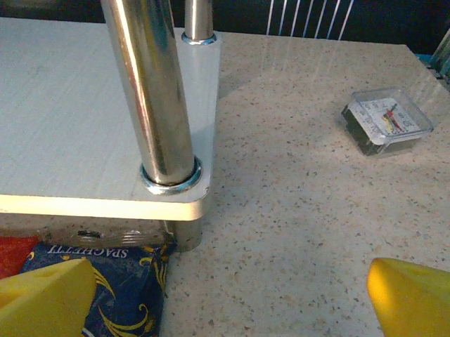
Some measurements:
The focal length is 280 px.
**Question:** Find: distance between gripper tips and the blue-ended pack.
**Answer:** roughly 84 mm

